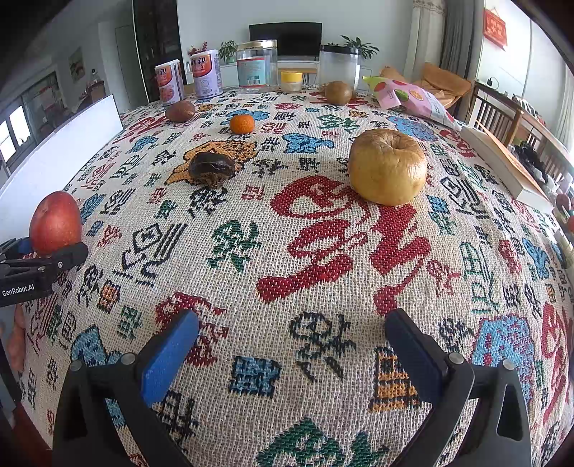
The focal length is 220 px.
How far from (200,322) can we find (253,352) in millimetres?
35

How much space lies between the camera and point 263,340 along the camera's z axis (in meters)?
0.104

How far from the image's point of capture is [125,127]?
35.0 cm

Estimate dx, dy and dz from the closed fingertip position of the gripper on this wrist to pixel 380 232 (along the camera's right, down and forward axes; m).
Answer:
(0.063, -0.047, 0.018)

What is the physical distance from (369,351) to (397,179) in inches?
4.23

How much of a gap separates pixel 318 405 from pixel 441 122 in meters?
0.488

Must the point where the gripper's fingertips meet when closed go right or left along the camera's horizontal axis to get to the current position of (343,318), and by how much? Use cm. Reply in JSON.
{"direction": "right", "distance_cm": 2.7}

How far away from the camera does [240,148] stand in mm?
223

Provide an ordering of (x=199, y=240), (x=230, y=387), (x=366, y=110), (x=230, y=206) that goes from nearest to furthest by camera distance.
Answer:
(x=230, y=387)
(x=199, y=240)
(x=230, y=206)
(x=366, y=110)

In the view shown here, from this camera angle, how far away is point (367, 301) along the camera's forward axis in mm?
116

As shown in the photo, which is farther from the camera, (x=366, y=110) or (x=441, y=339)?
(x=366, y=110)

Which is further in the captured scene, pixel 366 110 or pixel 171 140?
pixel 366 110

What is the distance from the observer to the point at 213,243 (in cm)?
14.2

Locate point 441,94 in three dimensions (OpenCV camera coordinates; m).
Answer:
(1.115, -1.127, 1.044)

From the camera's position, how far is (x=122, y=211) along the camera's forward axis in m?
0.167

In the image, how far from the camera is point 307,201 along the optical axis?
6.54 inches

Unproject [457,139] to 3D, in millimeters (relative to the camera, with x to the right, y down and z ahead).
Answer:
(308, -198, 284)

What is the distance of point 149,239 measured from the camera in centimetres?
14.6

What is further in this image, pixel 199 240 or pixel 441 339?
pixel 199 240

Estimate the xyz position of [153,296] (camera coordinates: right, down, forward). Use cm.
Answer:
(-8.6, 3.1, 11.7)

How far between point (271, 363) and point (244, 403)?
25mm

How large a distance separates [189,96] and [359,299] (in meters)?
0.624

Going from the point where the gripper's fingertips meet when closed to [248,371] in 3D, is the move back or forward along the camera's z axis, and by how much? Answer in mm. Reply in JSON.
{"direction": "back", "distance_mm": 35}

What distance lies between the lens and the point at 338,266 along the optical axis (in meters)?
0.131

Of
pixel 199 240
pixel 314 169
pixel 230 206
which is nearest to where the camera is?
pixel 199 240

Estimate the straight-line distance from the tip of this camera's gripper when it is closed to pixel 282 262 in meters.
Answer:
0.028

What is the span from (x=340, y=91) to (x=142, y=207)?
34.3cm
